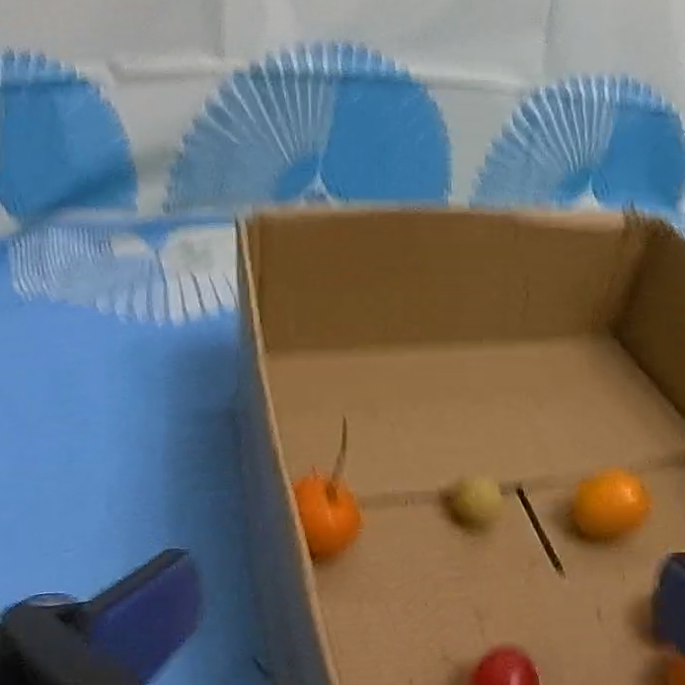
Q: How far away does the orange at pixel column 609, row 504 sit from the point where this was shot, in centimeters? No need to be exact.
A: That's 37 cm.
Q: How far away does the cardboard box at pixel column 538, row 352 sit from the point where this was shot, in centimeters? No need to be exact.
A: That's 51 cm.
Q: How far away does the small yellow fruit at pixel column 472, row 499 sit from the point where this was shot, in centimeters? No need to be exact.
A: That's 38 cm.
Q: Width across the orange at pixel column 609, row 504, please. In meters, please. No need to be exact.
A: Close to 0.04 m.
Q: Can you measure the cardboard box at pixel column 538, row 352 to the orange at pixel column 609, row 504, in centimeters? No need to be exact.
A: approx 16 cm
